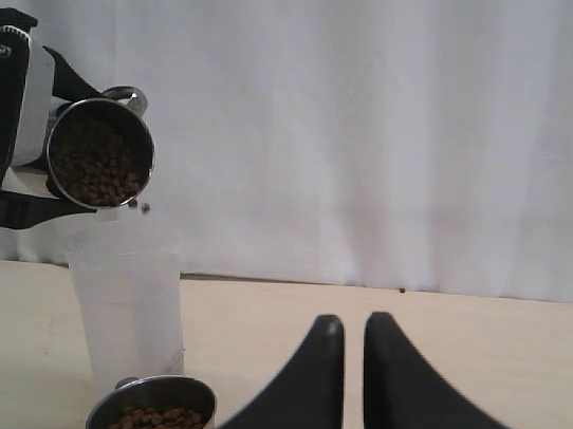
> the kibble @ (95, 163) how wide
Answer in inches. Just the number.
1.8
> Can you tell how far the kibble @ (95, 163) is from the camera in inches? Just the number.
12.3
